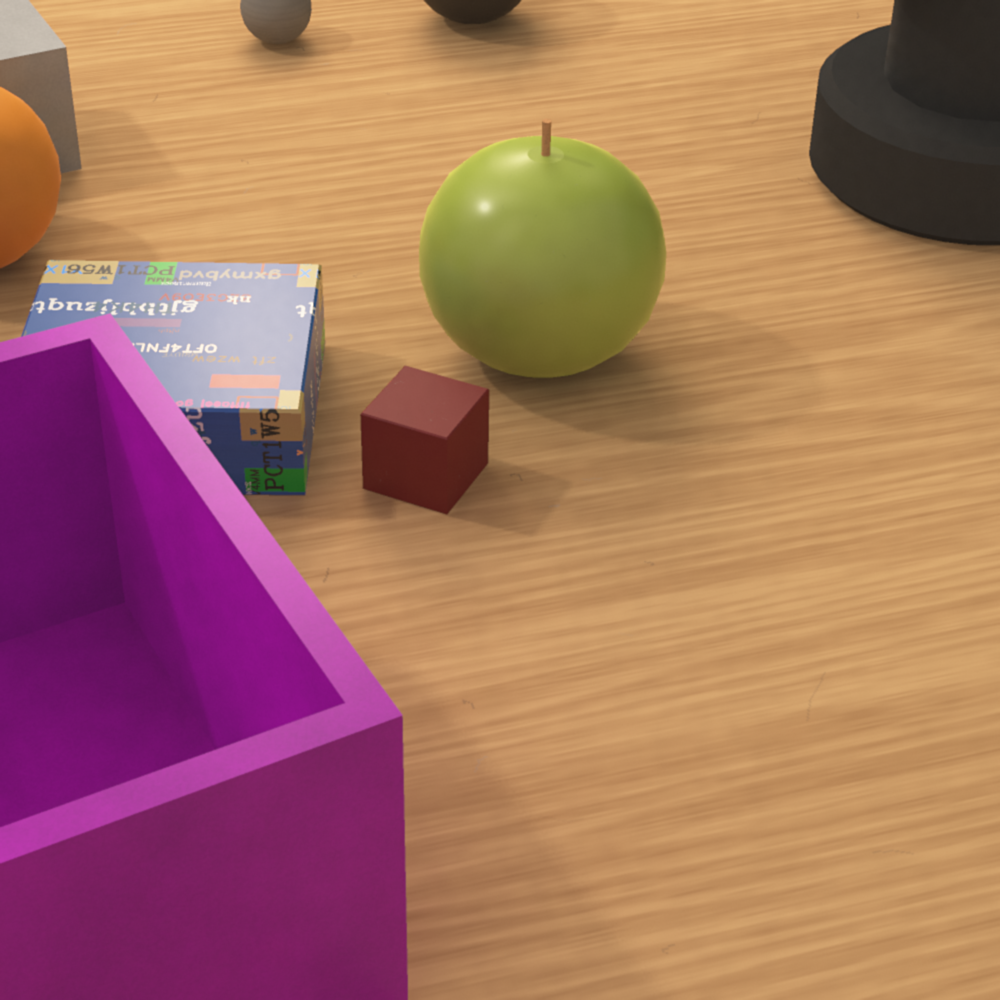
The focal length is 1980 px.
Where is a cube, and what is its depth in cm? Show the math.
Position in the image: (425, 439)
Opposite edges: (406, 501), (441, 376)
Size in pixels = sqrt((441 - 406)^2 + (501 - 376)^2) = 130 px
True size: about 3.4 cm
Distance from the camera = focal length * true size / size in pixels = 1980 * 3.4 / 130 = 51.8 cm
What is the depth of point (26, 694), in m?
0.46
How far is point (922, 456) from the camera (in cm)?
54.5
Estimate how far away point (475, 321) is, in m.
0.54
